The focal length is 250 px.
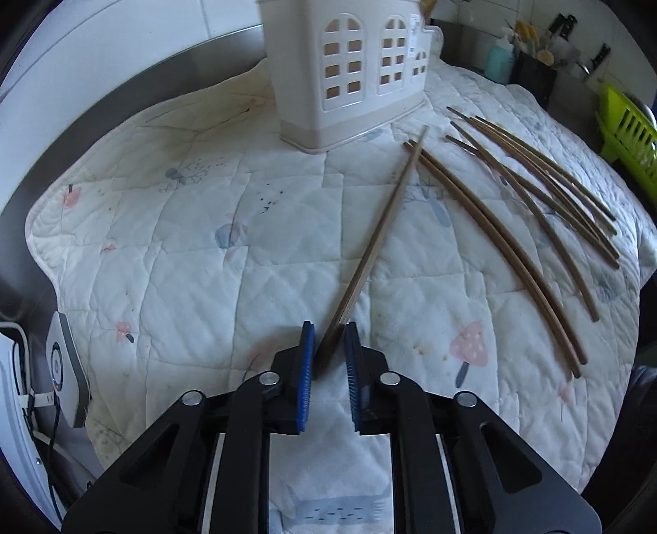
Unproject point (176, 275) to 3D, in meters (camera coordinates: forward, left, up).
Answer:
(0.149, 0.104, -0.006)

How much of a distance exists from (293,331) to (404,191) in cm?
12.4

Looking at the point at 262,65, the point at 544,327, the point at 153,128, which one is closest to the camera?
the point at 544,327

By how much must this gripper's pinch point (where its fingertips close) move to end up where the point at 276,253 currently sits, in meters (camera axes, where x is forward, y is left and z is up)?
(0.022, 0.033, 0.042)

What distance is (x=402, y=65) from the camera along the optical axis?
0.182 metres

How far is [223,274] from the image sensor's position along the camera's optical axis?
0.147 meters

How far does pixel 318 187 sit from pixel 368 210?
4.3 cm

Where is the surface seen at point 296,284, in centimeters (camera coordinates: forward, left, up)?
(14.2, 1.9, -1.0)

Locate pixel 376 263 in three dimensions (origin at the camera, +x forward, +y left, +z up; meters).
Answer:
(0.146, -0.027, 0.001)

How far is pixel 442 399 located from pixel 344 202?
0.137 metres

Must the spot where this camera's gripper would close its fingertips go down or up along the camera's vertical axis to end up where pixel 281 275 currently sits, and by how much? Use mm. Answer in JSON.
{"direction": "up", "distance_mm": 29}

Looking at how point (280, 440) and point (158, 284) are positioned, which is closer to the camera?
point (280, 440)

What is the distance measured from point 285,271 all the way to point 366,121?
16.3 cm

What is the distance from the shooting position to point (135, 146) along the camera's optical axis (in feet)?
0.585

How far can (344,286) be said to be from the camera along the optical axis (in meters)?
0.140

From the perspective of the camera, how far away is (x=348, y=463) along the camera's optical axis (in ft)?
0.301

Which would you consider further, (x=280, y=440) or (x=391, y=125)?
(x=391, y=125)

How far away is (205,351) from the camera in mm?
123

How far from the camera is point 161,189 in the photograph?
0.196 metres

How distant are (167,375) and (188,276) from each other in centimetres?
6.6

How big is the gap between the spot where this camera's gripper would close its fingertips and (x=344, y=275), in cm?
3.3

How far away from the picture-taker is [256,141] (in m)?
0.220

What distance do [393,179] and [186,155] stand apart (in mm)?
211

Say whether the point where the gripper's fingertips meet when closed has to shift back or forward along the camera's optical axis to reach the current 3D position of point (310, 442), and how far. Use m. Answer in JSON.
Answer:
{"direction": "back", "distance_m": 0.032}

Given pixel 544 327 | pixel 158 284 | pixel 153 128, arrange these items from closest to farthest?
pixel 544 327, pixel 158 284, pixel 153 128

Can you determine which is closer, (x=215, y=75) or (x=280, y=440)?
(x=280, y=440)

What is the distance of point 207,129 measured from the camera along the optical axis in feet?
0.760
